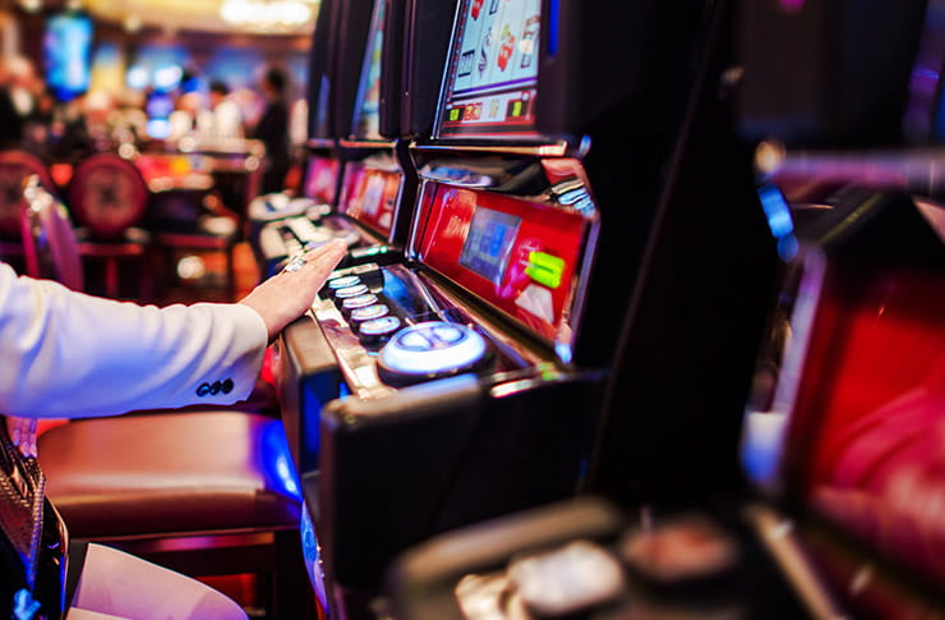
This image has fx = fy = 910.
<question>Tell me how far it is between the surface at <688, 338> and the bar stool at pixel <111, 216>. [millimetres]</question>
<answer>I get 3601 mm.</answer>
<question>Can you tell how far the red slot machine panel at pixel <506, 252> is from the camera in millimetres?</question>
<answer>Its depth is about 1475 mm.</answer>
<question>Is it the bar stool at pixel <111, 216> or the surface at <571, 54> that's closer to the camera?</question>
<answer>I'd say the surface at <571, 54>.</answer>
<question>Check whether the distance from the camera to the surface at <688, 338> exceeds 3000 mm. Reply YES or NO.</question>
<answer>NO.</answer>
